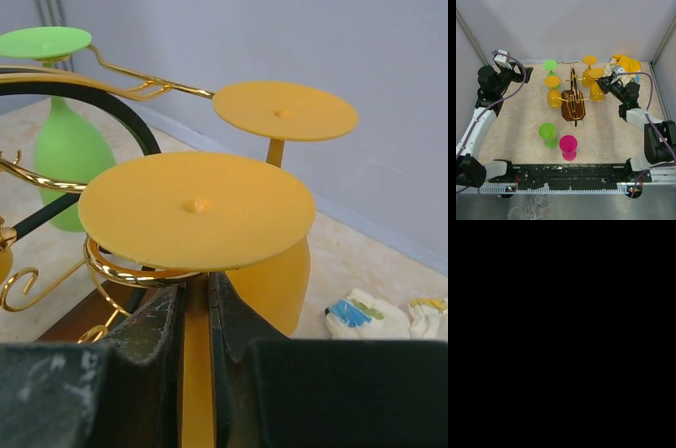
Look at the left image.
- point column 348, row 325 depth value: 36.3 centimeters
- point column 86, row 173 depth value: 32.3 centimeters
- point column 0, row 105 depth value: 74.2 centimeters
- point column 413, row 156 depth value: 43.8 centimeters
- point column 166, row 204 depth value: 11.7 centimeters
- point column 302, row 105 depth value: 19.0 centimeters
